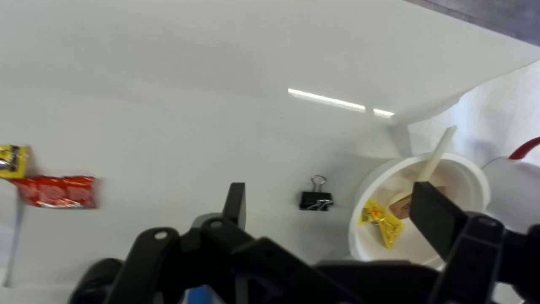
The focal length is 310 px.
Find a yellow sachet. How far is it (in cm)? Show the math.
Location: (12, 161)
Edge pixels: (14, 145), (14, 178)
Size in pixels = 178 - 145 = 33 px
Actual size ≈ 2.8 cm
Distance from the camera = focal length × actual size / size in pixels = 310 × 2.8 / 33 = 26.3 cm
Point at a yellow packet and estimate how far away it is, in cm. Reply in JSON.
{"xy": [382, 223], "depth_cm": 35.6}
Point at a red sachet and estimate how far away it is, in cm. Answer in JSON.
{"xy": [59, 192], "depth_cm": 27.7}
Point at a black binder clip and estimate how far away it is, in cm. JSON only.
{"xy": [316, 201], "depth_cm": 33.3}
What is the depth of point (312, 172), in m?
0.330
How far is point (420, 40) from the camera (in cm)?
29.9
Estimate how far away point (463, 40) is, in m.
0.306
